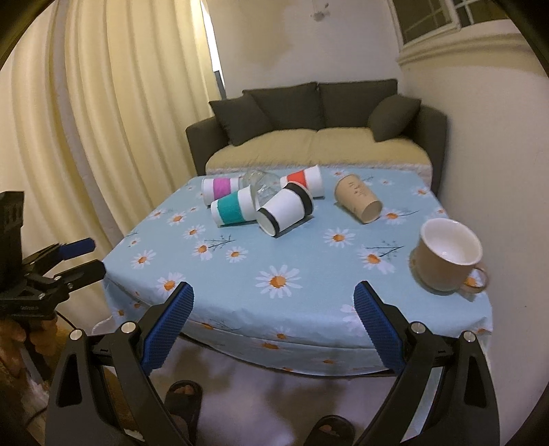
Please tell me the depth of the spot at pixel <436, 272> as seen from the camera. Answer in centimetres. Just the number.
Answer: 19.8
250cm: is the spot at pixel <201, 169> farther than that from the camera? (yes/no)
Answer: No
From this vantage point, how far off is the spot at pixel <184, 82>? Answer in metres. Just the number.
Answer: 1.108
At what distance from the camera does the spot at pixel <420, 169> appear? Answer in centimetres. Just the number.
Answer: 72.8
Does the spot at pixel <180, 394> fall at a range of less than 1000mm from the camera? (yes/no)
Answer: Yes
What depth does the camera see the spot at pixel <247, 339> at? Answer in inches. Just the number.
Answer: 11.3
